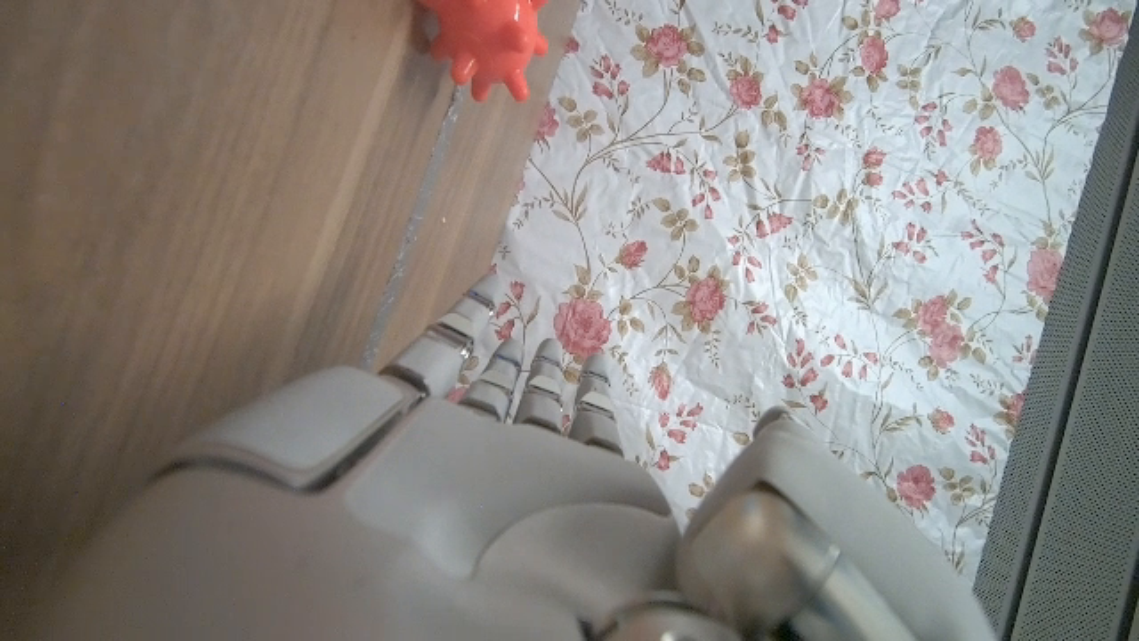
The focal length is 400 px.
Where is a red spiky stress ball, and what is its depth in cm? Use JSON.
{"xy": [488, 38], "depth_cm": 18.4}
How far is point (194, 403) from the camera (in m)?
0.14
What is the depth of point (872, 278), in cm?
58.4
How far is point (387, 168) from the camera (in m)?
0.21
